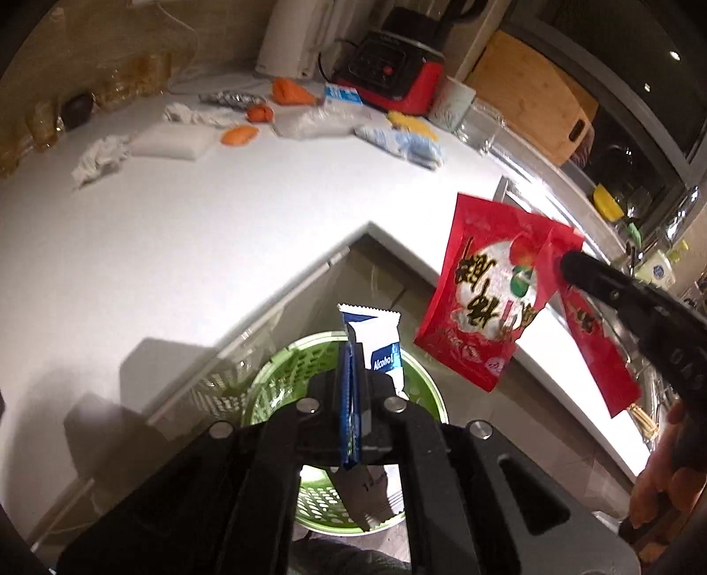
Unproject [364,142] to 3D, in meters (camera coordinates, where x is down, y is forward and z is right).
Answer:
(-0.220, 0.372, 0.024)

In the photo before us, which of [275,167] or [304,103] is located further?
[304,103]

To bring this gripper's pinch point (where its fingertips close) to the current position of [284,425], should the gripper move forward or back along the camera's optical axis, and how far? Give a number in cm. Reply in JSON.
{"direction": "back", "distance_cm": 6.1}

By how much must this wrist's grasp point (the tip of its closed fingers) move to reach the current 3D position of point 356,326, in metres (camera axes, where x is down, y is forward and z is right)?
(-0.015, 0.008, 0.004)

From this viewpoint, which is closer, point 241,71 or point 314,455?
point 314,455

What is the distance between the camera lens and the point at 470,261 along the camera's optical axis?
0.164 m

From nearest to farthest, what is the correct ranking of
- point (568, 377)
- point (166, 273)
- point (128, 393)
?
point (128, 393)
point (166, 273)
point (568, 377)

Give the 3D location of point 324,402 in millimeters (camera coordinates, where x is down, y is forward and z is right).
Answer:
(37, 83, -8)

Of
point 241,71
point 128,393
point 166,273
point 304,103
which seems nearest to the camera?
point 128,393

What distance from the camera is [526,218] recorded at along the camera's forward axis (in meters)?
0.130

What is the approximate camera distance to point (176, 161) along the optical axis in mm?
234

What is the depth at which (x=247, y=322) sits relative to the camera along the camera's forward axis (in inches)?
6.77

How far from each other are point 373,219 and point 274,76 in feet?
1.631

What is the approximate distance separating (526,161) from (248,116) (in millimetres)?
686

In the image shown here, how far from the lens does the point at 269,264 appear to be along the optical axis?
0.195 meters

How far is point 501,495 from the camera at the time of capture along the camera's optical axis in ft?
0.134

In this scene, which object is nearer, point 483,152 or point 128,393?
point 128,393

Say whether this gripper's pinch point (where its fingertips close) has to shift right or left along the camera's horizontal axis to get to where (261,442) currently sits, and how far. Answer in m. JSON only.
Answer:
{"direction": "left", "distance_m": 0.023}

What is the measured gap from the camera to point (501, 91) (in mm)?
566

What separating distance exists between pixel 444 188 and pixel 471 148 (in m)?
0.337

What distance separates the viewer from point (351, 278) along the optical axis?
349 millimetres

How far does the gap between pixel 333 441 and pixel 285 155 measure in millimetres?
305

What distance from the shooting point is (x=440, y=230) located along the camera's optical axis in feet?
0.956

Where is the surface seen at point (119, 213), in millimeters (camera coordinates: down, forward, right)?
(-67, 175, -209)

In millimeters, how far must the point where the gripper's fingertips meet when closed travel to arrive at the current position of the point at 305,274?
97

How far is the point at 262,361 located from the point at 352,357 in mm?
221

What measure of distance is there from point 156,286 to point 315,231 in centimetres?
13.7
